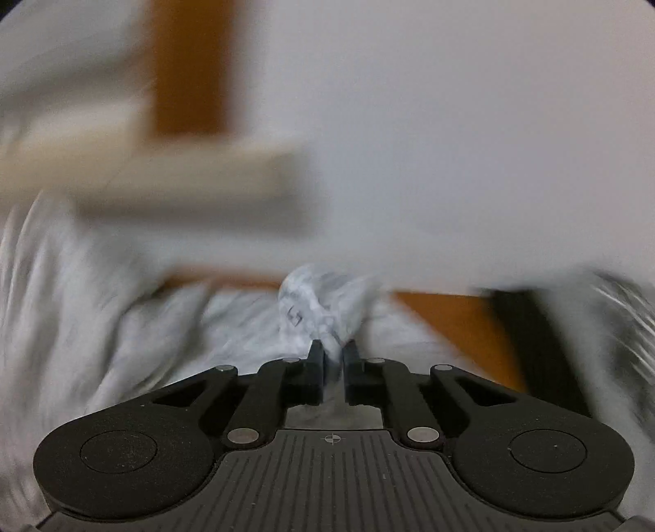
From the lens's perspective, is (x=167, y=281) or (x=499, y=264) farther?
(x=499, y=264)

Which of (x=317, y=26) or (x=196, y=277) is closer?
(x=317, y=26)

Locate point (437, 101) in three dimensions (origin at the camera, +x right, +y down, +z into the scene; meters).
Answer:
(0.074, -0.123, 0.189)

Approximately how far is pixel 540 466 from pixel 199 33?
0.252m

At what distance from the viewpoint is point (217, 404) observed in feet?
0.222

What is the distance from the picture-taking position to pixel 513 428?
52 millimetres

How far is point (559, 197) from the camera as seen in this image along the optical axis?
9.36 inches

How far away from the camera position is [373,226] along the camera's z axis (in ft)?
0.823

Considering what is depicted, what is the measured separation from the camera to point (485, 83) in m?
0.178

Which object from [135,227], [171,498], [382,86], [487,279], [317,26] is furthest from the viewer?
[487,279]

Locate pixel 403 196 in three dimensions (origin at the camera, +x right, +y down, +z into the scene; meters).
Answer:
(0.054, -0.060, 0.236)

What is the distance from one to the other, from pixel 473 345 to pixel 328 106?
0.699ft

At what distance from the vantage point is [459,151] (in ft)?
0.697

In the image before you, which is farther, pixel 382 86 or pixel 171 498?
pixel 382 86

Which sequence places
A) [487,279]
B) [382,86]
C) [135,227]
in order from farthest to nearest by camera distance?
[487,279]
[135,227]
[382,86]

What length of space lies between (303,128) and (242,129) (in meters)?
0.043

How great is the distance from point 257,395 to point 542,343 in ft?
0.770

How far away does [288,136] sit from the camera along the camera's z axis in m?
0.201

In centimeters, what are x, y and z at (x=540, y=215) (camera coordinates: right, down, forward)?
(20.3, -5.6, 24.9)

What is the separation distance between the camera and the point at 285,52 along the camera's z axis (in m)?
0.163

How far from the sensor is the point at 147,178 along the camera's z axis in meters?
0.176

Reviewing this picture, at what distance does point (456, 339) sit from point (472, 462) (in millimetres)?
199

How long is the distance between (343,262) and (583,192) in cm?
26.6
